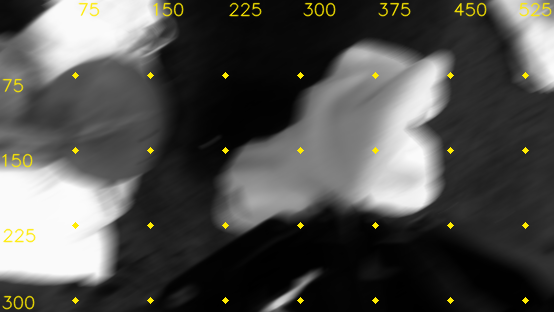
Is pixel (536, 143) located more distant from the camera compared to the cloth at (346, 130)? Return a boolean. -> true
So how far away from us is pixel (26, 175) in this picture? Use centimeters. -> 22.0 cm
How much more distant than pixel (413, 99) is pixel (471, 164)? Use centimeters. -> 22.6 cm
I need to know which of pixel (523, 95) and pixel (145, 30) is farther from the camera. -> pixel (523, 95)
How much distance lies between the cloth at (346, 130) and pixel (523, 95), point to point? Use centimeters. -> 31.8 cm
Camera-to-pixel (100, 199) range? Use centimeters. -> 24.4 cm
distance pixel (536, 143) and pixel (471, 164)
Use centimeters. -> 9.1 cm
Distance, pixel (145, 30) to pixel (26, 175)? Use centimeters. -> 13.1 cm
